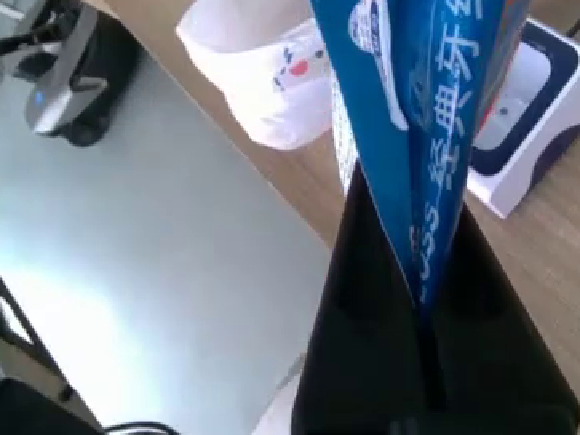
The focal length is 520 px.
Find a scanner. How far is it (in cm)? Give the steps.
Location: (529, 119)
Edge pixels: (493, 211), (577, 43)
Span in pixels = √((577 − 493)² + (211 − 43)²) = 188 px
True span ≈ 10.8 cm
Distance = focal length × true span ÷ span in pixels = 520 × 10.8 ÷ 188 = 29.9 cm
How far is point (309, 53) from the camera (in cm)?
37.0
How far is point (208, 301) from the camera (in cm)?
153.0
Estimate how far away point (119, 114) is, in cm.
196.8
